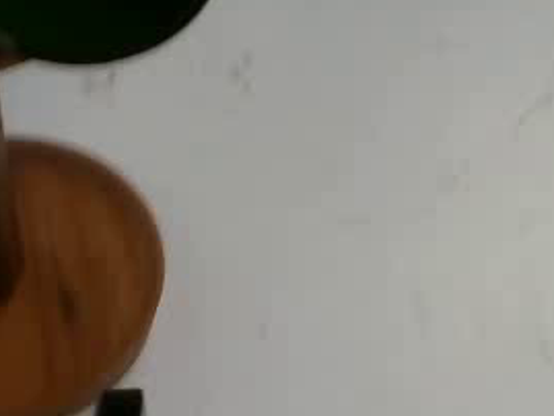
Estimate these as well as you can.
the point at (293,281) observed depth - 54.0 centimeters
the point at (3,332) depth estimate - 50.3 centimeters
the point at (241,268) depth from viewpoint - 54.3 centimeters
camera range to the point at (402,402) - 50.2 centimeters
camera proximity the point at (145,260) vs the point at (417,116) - the point at (145,260)
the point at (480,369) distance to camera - 51.3 centimeters
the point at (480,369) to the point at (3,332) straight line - 19.5 centimeters
